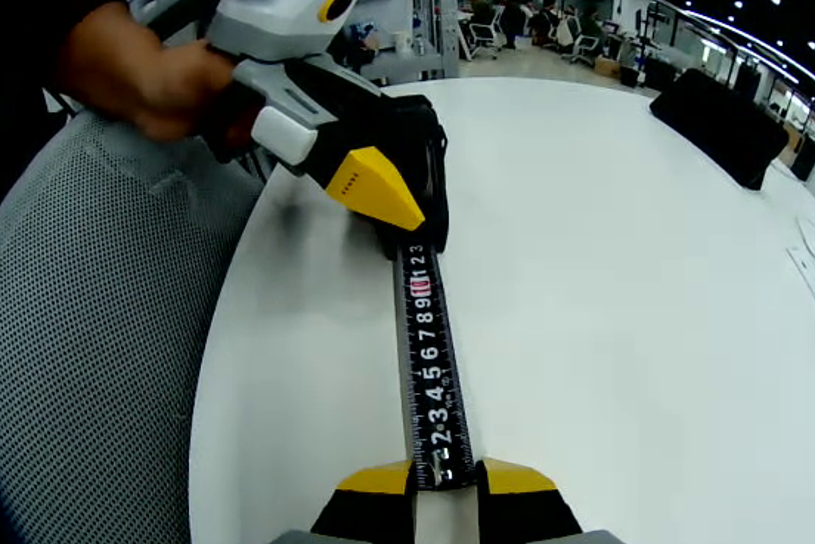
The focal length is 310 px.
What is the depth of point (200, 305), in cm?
19.3
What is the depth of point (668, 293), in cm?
16.6
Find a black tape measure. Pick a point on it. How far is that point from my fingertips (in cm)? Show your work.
Where the fingertips would meet: at (446, 457), depth ≈ 12.5 cm
Black tape measure: at (443, 457), depth ≈ 11.6 cm
Forward = object depth - fingertip depth = 11.6 - 12.5 = -0.9 cm
Right of the fingertips ≈ -0.1 cm
Down from the fingertips ≈ -0.5 cm
Distance = √(forward² + right² + down²) = √((-0.9)² + (-0.1)² + (-0.5)²) = 1.0 cm
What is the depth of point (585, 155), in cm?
25.8
